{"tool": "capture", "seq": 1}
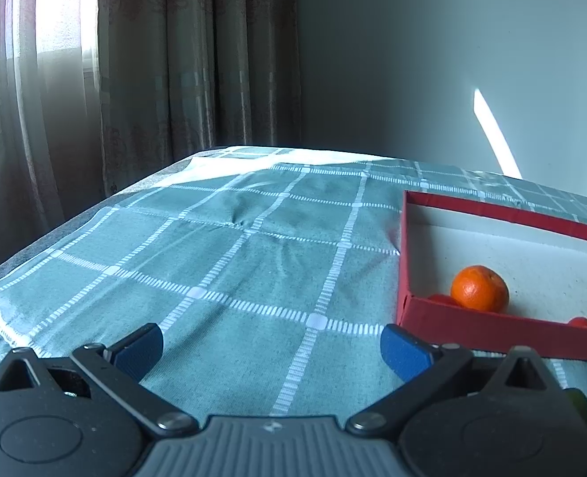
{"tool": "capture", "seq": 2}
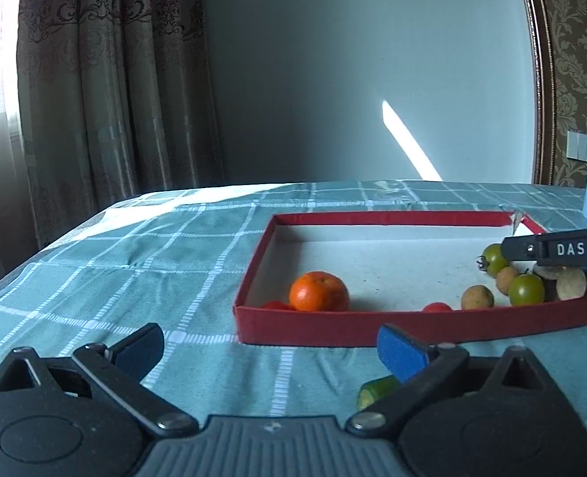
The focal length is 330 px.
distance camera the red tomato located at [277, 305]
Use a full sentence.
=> The distance from the camera to the red tomato located at [277, 305] comes out to 9.1 inches.
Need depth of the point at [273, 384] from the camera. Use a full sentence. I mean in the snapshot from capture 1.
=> From where the picture was taken, the point at [273, 384] is about 6.5 inches away.
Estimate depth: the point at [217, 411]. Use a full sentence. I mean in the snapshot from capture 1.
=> The depth at the point at [217, 411] is 5.8 inches.
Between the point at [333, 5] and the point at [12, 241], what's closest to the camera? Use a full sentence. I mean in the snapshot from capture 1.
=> Looking at the point at [333, 5] and the point at [12, 241], the camera sits closer to the point at [12, 241].
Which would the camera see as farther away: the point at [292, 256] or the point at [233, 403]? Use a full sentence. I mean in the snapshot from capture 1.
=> Of the point at [292, 256] and the point at [233, 403], the one with the larger depth is the point at [292, 256].
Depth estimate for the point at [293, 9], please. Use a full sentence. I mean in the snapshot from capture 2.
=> The point at [293, 9] lies at roughly 40.4 inches from the camera.
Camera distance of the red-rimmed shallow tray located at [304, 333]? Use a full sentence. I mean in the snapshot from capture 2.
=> From where the picture was taken, the red-rimmed shallow tray located at [304, 333] is about 8.6 inches away.
